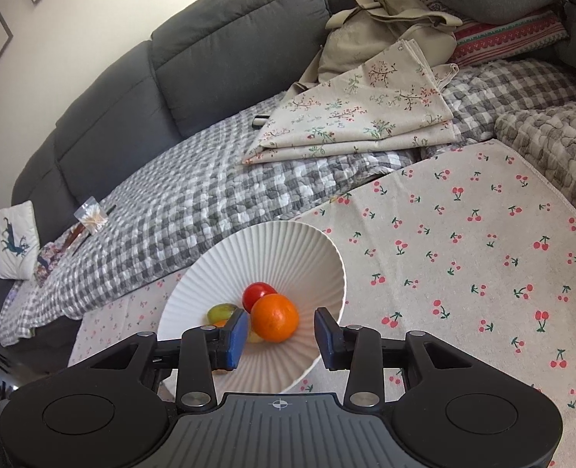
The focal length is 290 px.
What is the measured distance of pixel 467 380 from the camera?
0.055 meters

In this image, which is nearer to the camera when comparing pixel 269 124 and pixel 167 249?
pixel 167 249

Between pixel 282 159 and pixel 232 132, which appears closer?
pixel 282 159

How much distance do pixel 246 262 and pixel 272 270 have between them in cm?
3.8

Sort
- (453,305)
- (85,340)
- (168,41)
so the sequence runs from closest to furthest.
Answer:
(453,305), (85,340), (168,41)

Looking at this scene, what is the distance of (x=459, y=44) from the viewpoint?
342 mm

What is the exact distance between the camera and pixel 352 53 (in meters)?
0.481

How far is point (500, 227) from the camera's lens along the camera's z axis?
0.694ft

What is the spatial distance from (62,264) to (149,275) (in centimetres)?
50.4

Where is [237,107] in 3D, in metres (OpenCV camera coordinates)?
(-0.138, -0.357, 0.745)

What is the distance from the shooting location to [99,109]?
80.8 cm

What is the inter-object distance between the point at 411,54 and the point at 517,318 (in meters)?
0.392

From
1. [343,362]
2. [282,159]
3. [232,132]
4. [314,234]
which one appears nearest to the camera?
[343,362]

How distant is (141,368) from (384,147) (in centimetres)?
34.7

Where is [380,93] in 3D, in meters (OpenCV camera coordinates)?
(0.147, -0.222, 0.400)

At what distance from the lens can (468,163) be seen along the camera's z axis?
0.885 feet

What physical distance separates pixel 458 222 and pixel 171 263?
388 mm

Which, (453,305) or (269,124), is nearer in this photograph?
(453,305)

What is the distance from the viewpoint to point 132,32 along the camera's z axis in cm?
79.7

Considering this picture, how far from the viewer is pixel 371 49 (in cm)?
45.3

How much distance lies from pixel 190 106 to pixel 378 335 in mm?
857

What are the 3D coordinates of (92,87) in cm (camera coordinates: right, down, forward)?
(-74.7, -58.0, 81.7)

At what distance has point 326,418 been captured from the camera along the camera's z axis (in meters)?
0.050
